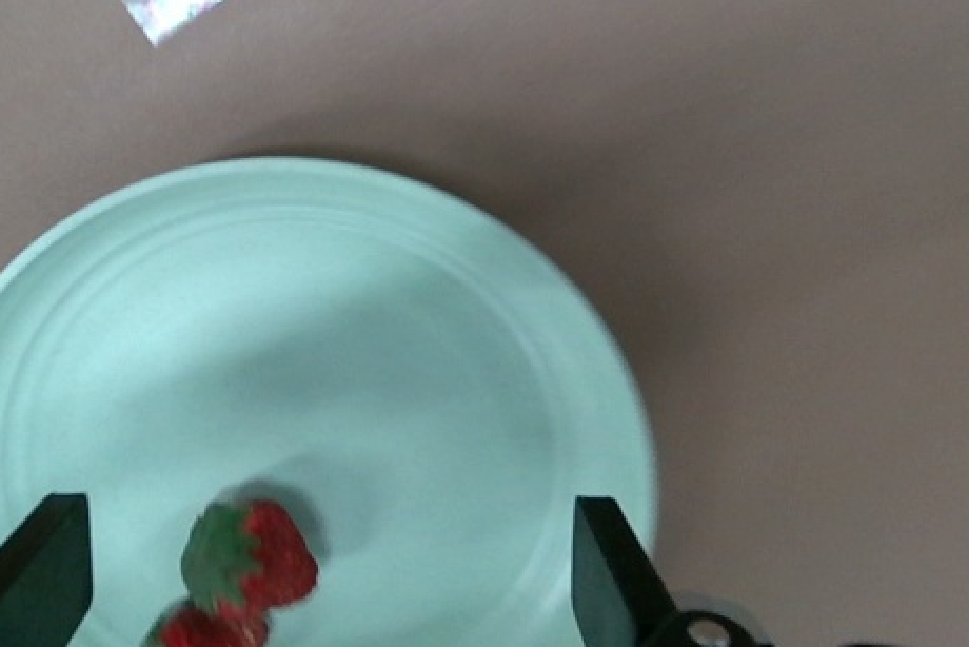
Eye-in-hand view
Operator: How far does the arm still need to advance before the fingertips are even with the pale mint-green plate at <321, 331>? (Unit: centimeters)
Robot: 6.9 centimeters
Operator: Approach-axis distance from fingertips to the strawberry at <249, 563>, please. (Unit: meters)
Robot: 0.056 meters
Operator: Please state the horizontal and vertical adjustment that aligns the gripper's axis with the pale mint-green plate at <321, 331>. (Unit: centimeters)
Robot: 0.8 centimeters to the left and 2.0 centimeters up
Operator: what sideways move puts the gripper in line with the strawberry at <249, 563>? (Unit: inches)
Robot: 1.1 inches to the left
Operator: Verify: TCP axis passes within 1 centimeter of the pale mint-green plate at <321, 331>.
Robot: No
